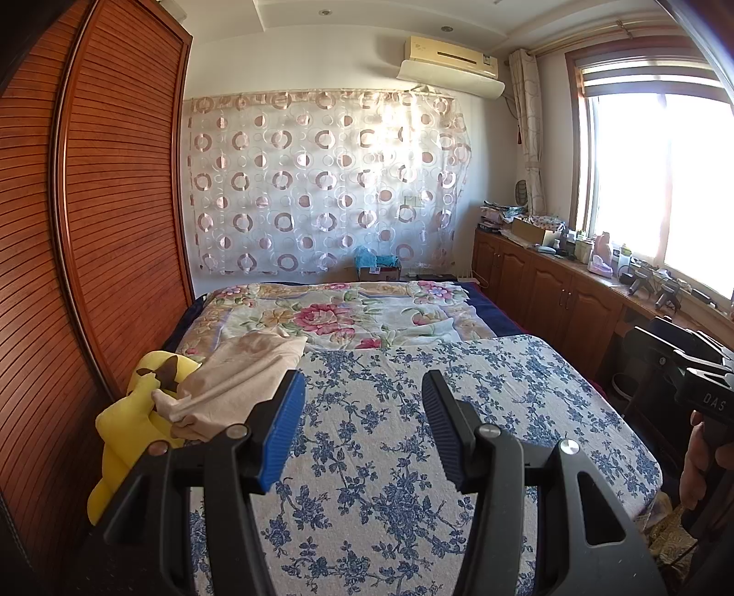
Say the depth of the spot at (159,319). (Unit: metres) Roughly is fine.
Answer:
0.88m
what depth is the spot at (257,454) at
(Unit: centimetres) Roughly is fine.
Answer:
7cm
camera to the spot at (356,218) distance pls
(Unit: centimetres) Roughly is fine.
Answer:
207cm
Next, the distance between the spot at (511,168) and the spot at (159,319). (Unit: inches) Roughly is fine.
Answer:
107in
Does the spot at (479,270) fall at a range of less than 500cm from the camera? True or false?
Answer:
True
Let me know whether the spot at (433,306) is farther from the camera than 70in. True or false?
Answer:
False
